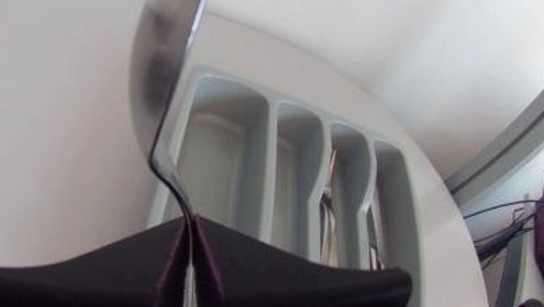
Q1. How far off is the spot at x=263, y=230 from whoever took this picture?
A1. From the viewpoint of this photo, the spot at x=263, y=230 is 23.7 cm away.

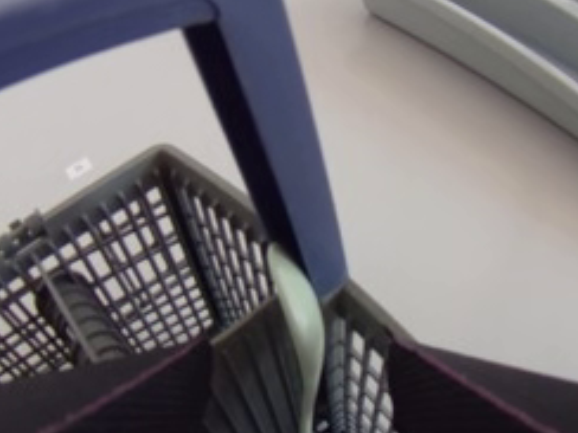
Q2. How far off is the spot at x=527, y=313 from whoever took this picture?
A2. From the viewpoint of this photo, the spot at x=527, y=313 is 24.8 cm away.

